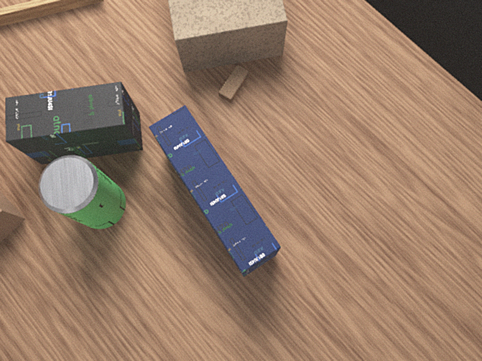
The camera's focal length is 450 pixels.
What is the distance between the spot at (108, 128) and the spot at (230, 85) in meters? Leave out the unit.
0.188
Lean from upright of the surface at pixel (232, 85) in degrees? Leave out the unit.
90
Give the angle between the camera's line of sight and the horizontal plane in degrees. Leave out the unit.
75
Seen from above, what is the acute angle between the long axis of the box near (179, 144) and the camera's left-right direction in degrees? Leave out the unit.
57
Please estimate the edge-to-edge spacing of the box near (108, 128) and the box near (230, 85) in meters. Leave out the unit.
0.115
